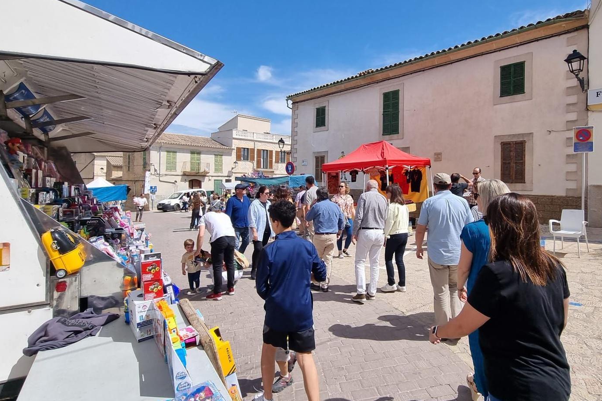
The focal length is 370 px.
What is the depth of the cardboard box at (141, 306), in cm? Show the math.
Endpoints: (136, 289), (136, 324)
Real size ≈ 26.5 cm
Apparent size = 324 − 289 = 35 px
Depth = focal length × real size ÷ apparent size = 370 × 26.5 ÷ 35 = 280.1 cm
